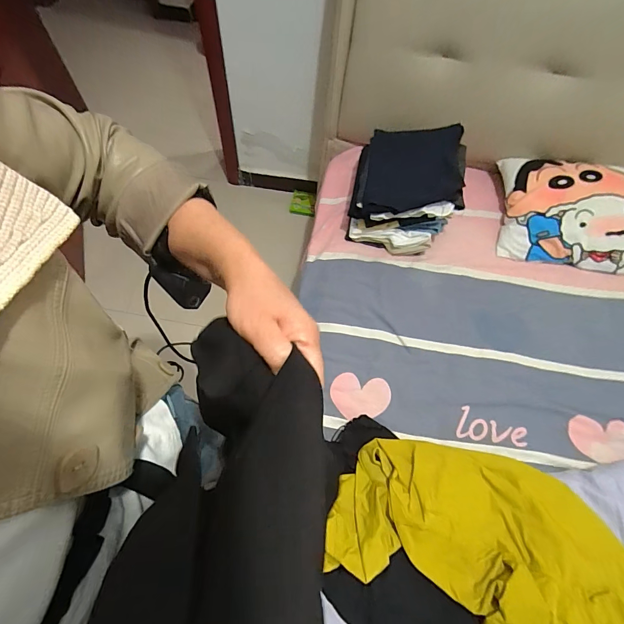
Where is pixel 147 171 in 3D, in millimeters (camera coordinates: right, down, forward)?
(-146, -125, 299)

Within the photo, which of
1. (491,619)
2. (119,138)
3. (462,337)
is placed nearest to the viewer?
(119,138)

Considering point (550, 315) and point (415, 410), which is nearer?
point (415, 410)

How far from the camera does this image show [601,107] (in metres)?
1.325

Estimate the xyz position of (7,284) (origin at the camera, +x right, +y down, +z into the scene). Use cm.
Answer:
(-15.1, -1.4, 16.6)

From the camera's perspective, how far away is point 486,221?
1159 mm

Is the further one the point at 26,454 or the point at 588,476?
the point at 588,476

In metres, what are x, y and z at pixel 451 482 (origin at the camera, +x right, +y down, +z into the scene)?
(0.267, 0.326, 0.722)

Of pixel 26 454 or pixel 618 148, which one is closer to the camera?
pixel 26 454

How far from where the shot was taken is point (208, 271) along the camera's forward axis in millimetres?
300

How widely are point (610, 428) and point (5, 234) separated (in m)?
1.152

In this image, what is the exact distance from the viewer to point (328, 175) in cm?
132.5

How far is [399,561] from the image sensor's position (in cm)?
65.8

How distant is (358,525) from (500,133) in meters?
1.538

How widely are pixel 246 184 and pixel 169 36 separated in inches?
50.83

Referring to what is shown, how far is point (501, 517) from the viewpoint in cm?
69.0

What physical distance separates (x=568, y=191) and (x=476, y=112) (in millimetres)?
610

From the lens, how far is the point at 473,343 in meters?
0.968

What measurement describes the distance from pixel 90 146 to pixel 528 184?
4.043ft

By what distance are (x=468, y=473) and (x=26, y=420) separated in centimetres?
76.8

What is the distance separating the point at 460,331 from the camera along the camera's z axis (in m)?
0.978

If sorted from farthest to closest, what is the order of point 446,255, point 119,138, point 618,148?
point 618,148
point 446,255
point 119,138

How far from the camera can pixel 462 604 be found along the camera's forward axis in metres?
0.629
